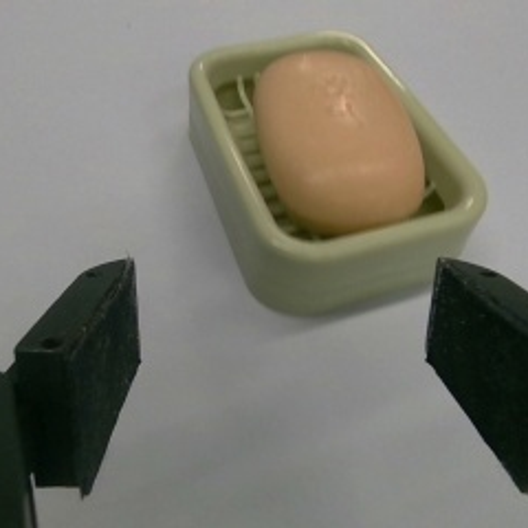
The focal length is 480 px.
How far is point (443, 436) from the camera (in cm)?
14.6
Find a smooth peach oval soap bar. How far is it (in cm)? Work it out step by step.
Location: (335, 130)
Opposite edges: (265, 157), (410, 121)
Size in pixels = sqrt((410 - 265)**2 + (157 - 121)**2) = 149 px
Actual size ~ 5.4 cm
Distance = focal length * actual size / size in pixels = 480 * 5.4 / 149 = 17.4 cm
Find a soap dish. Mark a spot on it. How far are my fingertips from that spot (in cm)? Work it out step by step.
Where the fingertips would meet: at (274, 296), depth ~ 11.4 cm
Soap dish: at (313, 273), depth ~ 15.2 cm
Ahead = object depth - fingertip depth = 15.2 - 11.4 = 3.8 cm
Right of the fingertips ~ 1.6 cm
Down from the fingertips ~ -0.4 cm
Total distance = sqrt(ahead**2 + right**2 + down**2) = sqrt(3.8**2 + 1.6**2 + (-0.4)**2) = 4.1 cm
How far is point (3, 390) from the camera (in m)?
0.064
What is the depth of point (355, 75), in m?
0.179
